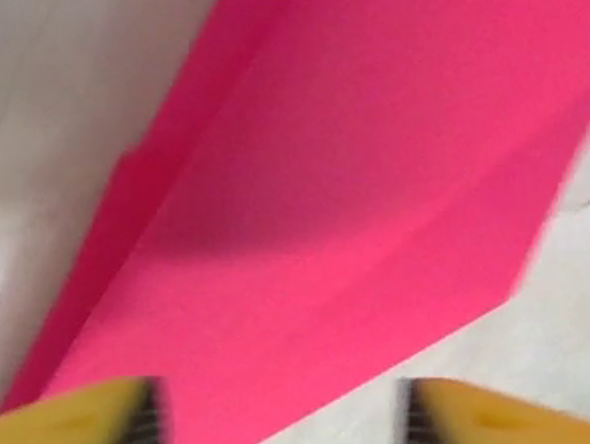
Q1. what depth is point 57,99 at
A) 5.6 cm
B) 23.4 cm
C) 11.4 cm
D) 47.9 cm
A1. C

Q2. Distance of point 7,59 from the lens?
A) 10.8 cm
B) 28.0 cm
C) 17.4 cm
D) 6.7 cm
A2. A

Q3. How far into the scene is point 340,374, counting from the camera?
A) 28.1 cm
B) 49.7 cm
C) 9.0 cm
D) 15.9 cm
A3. D

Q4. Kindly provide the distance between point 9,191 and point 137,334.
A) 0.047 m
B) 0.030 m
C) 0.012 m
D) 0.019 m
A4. B

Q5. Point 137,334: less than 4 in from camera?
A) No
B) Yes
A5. A

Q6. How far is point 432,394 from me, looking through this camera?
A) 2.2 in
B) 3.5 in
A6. B

